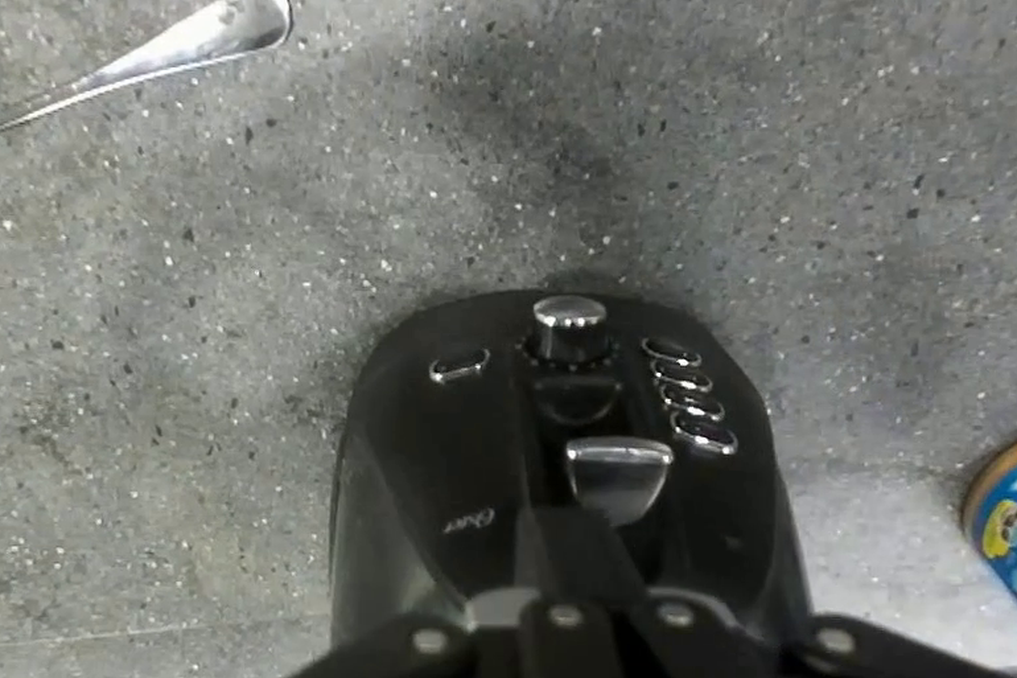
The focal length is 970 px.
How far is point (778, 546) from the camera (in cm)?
27.1
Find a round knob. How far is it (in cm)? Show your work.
Location: (572, 341)
Endpoints: (534, 329), (605, 329)
Apparent size = 605 − 534 = 71 px
Real size ≈ 2.2 cm
Depth = focal length × real size ÷ apparent size = 970 × 2.2 ÷ 71 = 30.1 cm
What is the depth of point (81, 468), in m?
0.41
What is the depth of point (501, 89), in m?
0.33
